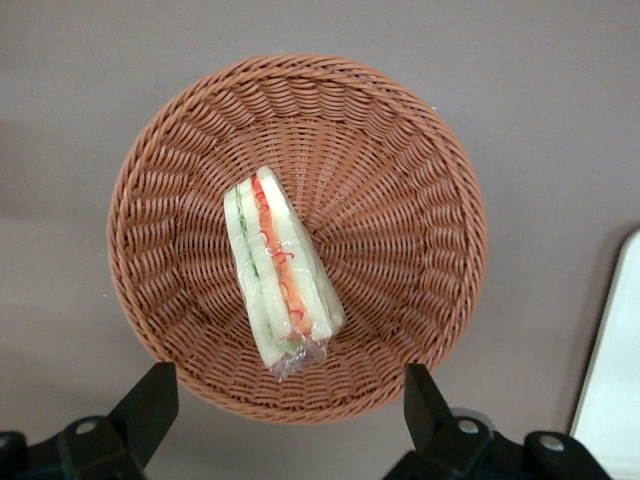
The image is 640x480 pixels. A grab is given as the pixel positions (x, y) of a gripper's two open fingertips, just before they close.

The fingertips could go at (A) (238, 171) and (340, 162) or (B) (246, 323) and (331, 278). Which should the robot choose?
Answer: B

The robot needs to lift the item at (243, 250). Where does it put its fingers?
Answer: [[231, 302], [327, 264]]

